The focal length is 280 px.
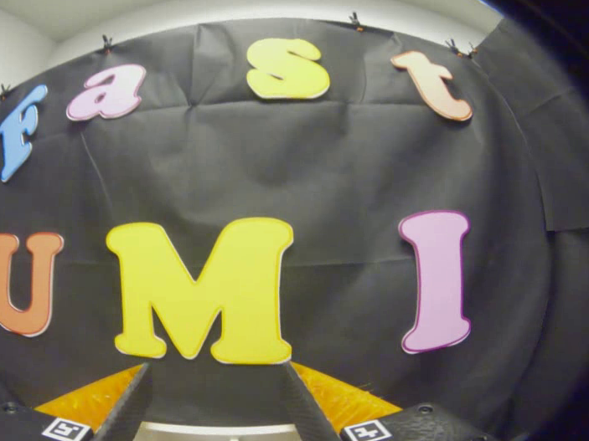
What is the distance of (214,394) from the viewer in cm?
39.5

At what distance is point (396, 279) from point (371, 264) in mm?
60

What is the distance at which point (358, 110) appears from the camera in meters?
0.541

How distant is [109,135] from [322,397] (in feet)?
2.109

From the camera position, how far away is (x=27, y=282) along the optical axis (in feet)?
1.192

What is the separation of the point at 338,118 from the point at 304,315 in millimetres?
449

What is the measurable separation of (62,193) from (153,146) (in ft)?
0.824

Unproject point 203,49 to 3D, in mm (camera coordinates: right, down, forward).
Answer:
(-194, -531, 546)

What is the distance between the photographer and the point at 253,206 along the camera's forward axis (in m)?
0.469

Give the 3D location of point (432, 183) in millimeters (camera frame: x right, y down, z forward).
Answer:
(296, -93, 502)

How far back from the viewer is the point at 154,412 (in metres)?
0.358

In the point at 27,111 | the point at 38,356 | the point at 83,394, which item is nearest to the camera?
the point at 83,394

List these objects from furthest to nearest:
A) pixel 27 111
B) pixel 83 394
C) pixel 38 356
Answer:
pixel 27 111, pixel 38 356, pixel 83 394

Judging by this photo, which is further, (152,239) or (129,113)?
(129,113)

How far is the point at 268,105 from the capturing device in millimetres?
523

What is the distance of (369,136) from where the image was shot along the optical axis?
52.9 cm

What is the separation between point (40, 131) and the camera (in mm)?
439

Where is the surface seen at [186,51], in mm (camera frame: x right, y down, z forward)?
(-241, -537, 545)

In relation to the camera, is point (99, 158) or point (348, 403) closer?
point (348, 403)

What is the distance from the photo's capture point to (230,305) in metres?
0.428

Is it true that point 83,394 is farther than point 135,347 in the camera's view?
No

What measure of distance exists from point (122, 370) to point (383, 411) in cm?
53.9

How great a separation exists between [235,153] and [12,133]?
72.9 centimetres
